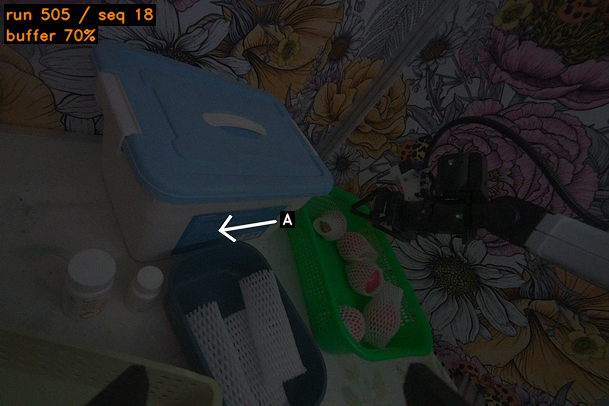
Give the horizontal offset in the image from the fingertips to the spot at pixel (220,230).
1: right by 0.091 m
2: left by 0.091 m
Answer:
2
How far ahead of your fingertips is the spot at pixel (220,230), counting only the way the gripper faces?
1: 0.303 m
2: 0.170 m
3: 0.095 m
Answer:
1
